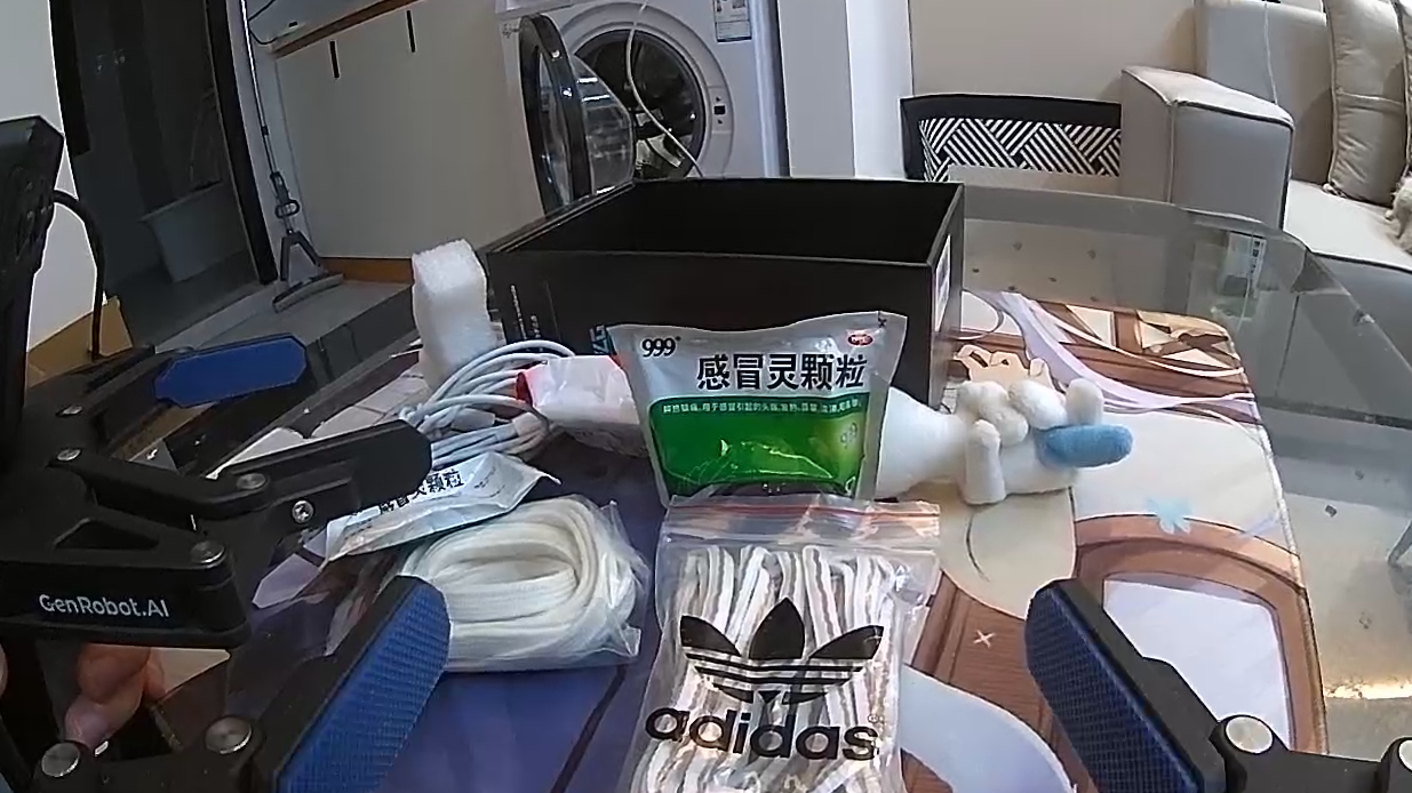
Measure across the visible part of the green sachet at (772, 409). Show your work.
True size ≈ 7.1 cm
Edges: (640, 417), (883, 403)
Apparent size = √((883 − 640)² + (417 − 403)²) = 243 px
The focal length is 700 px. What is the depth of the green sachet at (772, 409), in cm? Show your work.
Depth = focal length × true size ÷ apparent size = 700 × 7.1 ÷ 243 = 20.5 cm
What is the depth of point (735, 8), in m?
1.100
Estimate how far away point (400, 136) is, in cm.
170.9
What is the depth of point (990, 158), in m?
1.542
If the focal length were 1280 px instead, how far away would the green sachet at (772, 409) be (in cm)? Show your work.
Depth = focal length × true size ÷ apparent size = 1280 × 7.1 ÷ 243 = 37.4 cm
